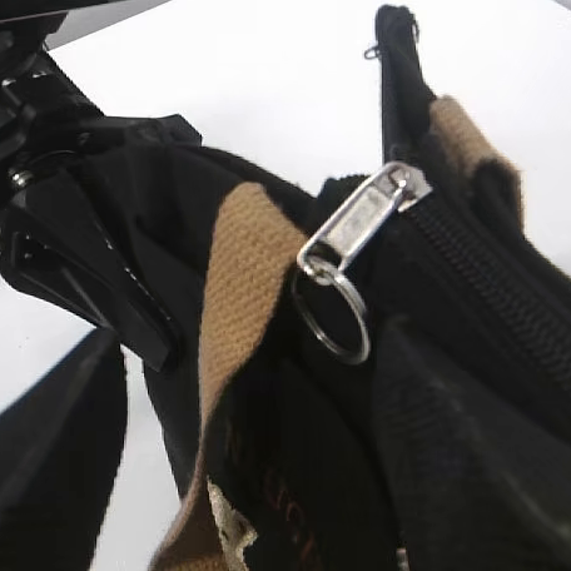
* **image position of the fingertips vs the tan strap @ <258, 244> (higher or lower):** lower
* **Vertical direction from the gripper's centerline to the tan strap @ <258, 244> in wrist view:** up
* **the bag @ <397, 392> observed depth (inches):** 4
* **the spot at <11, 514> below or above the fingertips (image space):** below
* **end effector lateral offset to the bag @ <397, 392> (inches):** 1 to the right
